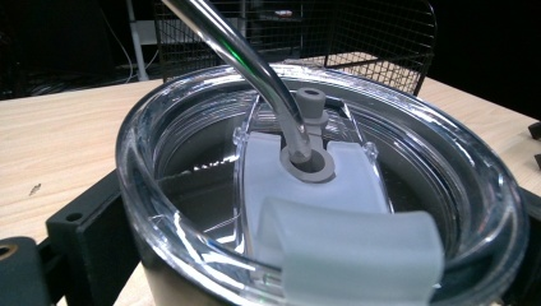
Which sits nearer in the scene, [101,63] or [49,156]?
[49,156]

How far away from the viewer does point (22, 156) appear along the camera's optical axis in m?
0.301

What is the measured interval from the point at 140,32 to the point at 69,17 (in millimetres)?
412

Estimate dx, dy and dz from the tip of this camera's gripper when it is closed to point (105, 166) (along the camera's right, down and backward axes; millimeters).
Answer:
(-188, 7, -183)

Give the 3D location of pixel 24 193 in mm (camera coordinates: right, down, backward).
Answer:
(-232, 38, -259)

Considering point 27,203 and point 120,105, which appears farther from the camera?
point 120,105

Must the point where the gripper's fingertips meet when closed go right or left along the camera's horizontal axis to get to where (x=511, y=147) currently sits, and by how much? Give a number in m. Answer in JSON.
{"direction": "right", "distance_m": 0.335}

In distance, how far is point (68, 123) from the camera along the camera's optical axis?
35.6cm

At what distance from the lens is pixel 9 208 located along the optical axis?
0.801 ft

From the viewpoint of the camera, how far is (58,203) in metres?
0.252

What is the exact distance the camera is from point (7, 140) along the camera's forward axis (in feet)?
1.046

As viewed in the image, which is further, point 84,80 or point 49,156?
point 84,80

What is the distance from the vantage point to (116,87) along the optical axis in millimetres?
447

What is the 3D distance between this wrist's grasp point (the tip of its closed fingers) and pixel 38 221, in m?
0.247

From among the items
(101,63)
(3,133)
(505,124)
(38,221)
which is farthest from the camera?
(101,63)

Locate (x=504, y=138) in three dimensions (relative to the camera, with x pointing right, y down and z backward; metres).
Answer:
(0.352, -0.023, -0.413)

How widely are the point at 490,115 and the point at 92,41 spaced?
1862 millimetres

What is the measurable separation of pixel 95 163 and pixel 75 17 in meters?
1.640

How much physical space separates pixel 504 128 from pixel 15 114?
718 millimetres

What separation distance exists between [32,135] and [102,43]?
1543 mm

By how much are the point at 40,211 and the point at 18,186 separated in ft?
0.157

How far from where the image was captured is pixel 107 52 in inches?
63.41

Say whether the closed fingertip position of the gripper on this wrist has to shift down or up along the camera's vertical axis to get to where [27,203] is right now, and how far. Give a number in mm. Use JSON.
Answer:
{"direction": "down", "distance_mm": 38}

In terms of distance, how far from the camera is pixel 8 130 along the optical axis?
335mm

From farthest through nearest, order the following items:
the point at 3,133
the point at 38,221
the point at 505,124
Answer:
the point at 505,124 → the point at 3,133 → the point at 38,221

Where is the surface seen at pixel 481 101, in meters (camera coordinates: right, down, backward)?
(0.401, -0.099, -0.522)

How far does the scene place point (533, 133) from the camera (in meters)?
0.413
